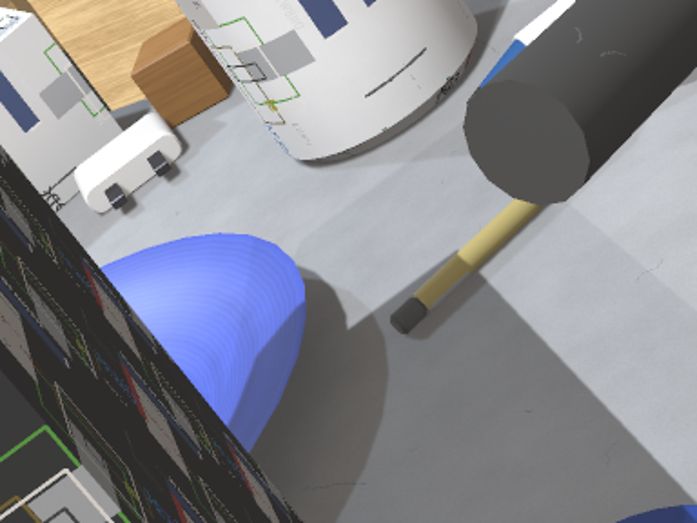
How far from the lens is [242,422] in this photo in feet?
1.778

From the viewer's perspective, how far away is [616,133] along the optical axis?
294 millimetres

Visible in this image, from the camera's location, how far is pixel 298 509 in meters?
0.517

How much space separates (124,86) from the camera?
132.9 centimetres

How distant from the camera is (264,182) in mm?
710

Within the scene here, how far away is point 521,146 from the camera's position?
0.966 feet

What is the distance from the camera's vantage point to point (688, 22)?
0.310 metres
